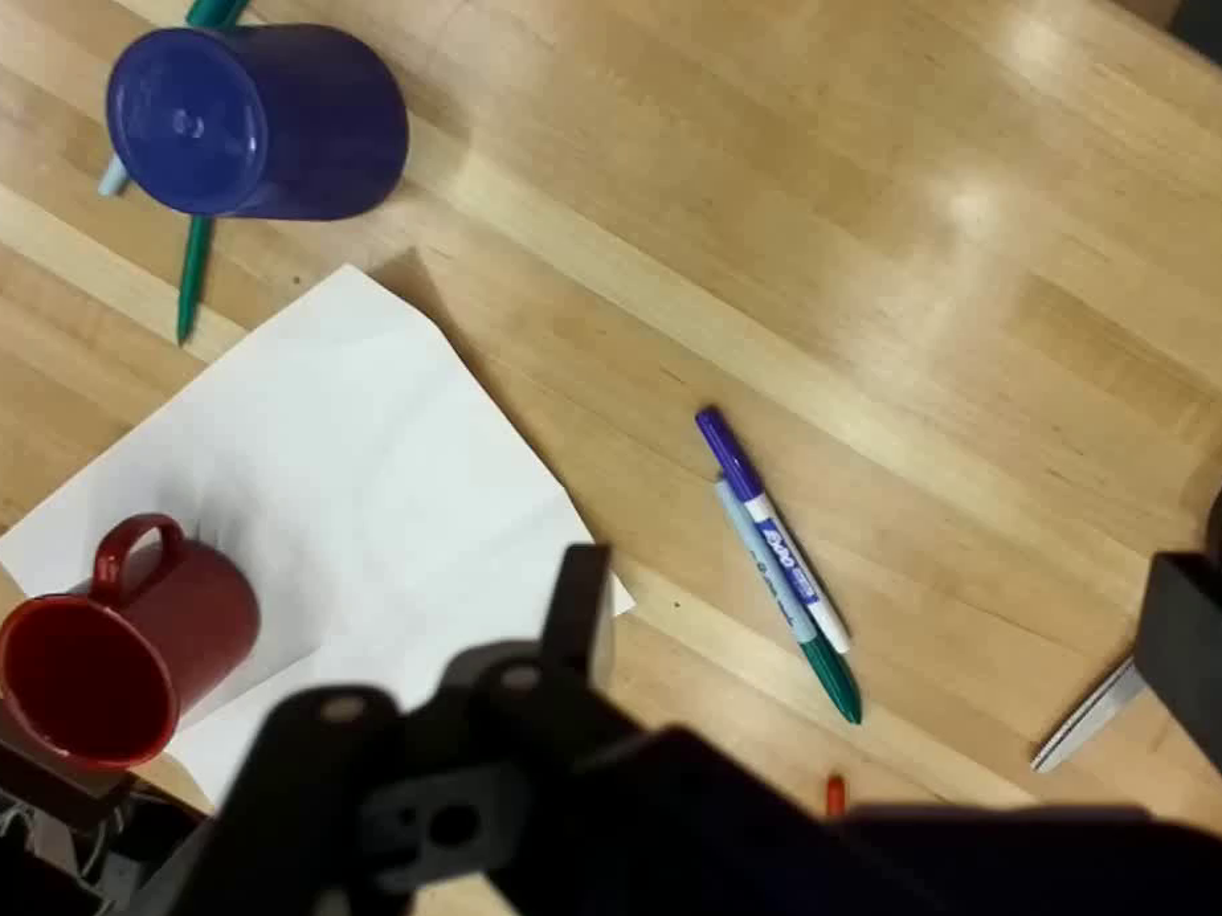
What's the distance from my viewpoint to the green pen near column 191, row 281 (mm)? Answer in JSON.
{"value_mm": 452}
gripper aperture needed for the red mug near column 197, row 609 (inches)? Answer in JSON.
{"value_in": 2.9}
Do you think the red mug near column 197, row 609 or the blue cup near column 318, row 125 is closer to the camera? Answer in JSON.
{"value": "blue cup"}
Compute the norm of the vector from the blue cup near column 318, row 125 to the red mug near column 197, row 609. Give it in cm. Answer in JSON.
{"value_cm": 24.6}
